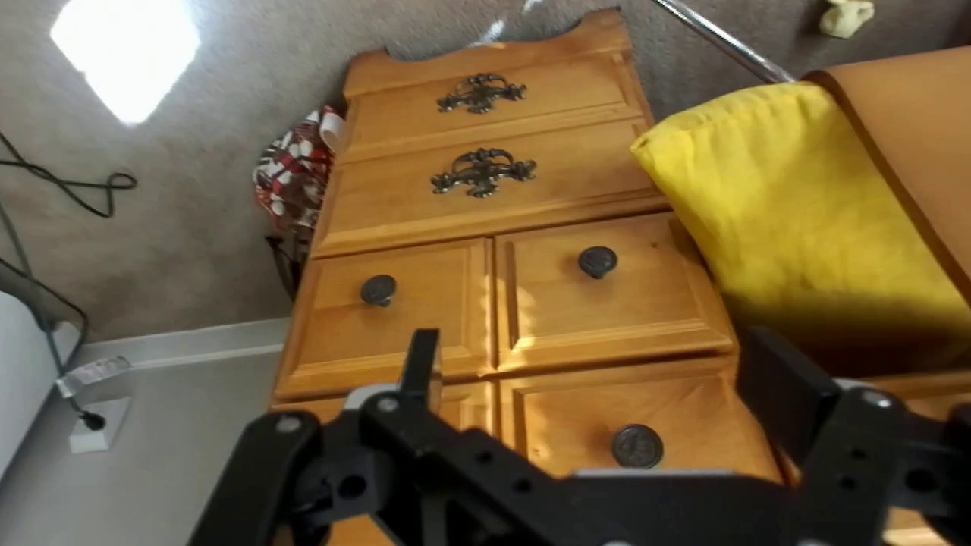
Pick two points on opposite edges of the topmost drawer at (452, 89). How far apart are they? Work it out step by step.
Physical size ≈ 35.0 cm
Edges: (349, 104), (630, 65)
Apparent size = √((630 − 349)² + (104 − 65)²) = 284 px
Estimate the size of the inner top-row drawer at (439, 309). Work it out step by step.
Physical size ≈ 34.9 cm
Edges: (292, 326), (709, 280)
Apparent size = √((709 − 292)² + (326 − 280)²) = 420 px
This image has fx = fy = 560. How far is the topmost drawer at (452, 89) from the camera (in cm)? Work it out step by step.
Distance = focal length × physical size ÷ apparent size = 560 × 35.0 ÷ 284 = 69.0 cm
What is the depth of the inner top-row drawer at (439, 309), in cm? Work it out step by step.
Distance = focal length × physical size ÷ apparent size = 560 × 34.9 ÷ 420 = 46.5 cm
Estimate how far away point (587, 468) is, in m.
0.355
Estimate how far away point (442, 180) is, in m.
0.566
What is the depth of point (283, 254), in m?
1.021
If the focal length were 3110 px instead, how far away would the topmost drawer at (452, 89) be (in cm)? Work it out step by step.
Distance = focal length × physical size ÷ apparent size = 3110 × 35.0 ÷ 284 = 383.3 cm
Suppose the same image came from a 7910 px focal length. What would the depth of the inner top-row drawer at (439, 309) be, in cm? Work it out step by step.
Distance = focal length × physical size ÷ apparent size = 7910 × 34.9 ÷ 420 = 657.3 cm
